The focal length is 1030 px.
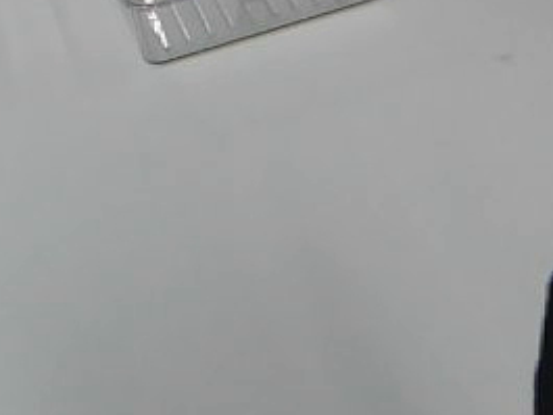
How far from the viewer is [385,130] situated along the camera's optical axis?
1.470 feet

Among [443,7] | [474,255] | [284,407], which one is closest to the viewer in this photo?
[284,407]

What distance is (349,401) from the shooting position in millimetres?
381

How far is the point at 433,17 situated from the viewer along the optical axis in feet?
1.592

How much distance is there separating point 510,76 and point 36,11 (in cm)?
22.5

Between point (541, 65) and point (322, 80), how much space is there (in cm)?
9.8

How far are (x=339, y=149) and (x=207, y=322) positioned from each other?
0.319ft

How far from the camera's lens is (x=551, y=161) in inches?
17.29

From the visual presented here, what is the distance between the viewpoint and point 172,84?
1.517 feet

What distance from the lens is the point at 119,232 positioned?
0.418 metres

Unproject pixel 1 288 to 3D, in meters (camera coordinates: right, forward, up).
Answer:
(-0.108, 0.404, -0.032)

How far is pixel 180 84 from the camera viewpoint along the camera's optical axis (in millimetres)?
462

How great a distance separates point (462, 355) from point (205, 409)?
95mm

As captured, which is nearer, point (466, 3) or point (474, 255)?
point (474, 255)

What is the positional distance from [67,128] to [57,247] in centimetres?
6.1

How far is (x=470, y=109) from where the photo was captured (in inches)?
17.89

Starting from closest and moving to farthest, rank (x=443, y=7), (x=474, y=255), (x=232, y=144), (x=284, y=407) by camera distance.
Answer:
(x=284, y=407) → (x=474, y=255) → (x=232, y=144) → (x=443, y=7)

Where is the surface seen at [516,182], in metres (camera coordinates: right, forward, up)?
(0.098, 0.433, 0.011)

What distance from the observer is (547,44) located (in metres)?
0.475

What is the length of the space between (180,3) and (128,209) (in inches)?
3.68

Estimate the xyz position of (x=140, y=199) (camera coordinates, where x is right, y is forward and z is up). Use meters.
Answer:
(-0.056, 0.427, 0.003)

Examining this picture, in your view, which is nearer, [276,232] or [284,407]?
[284,407]
